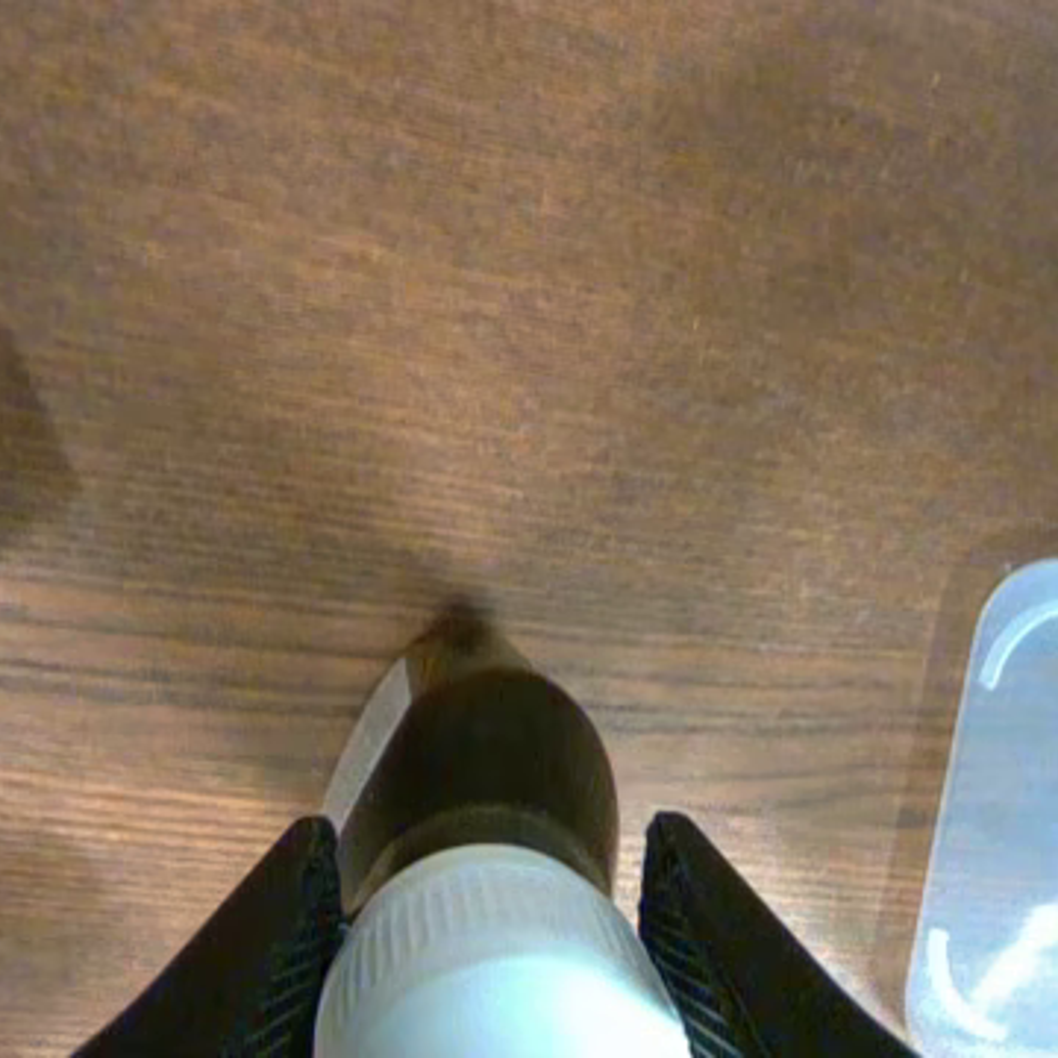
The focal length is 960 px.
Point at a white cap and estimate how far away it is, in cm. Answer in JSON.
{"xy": [489, 968], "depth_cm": 6.9}
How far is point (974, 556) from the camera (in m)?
0.206
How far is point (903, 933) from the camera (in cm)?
20.8
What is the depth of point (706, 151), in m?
0.188
